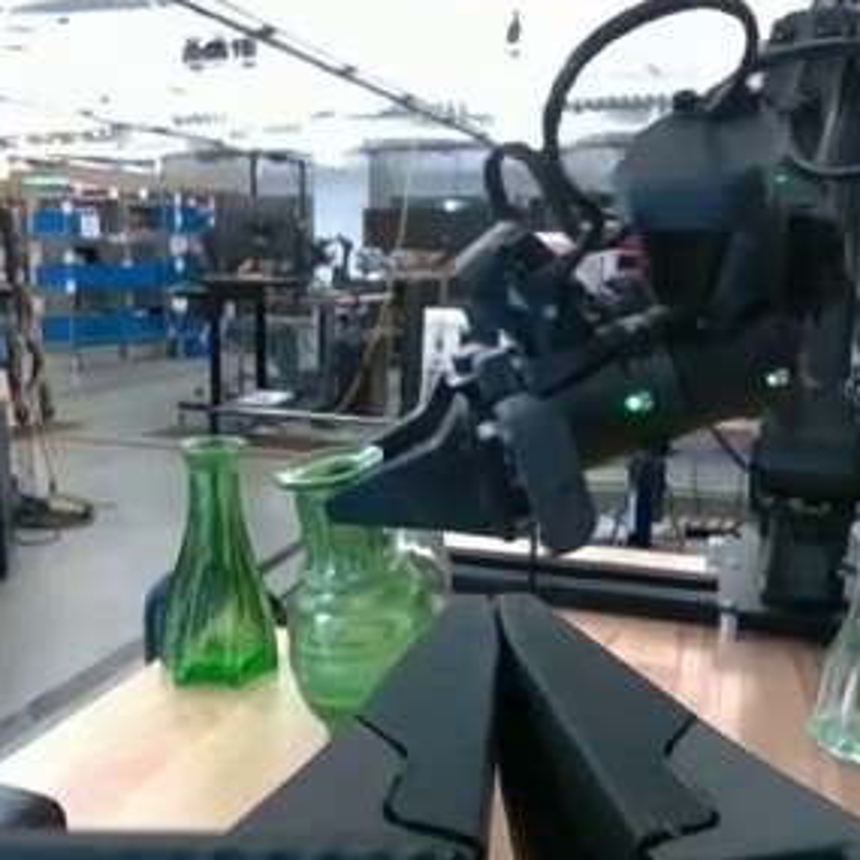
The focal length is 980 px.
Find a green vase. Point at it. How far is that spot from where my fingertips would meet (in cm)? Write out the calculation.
Where the fingertips would meet: at (504, 642), depth ~ 11.0 cm
Green vase: at (215, 647), depth ~ 52.7 cm
Forward = object depth - fingertip depth = 52.7 - 11.0 = 41.7 cm
Right of the fingertips ~ -11.7 cm
Down from the fingertips ~ 7.6 cm
Total distance = sqrt(forward**2 + right**2 + down**2) = sqrt(41.7**2 + (-11.7)**2 + 7.6**2) = 44.0 cm
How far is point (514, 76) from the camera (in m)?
5.018
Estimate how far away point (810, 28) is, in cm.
55.9
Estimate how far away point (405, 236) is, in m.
5.153
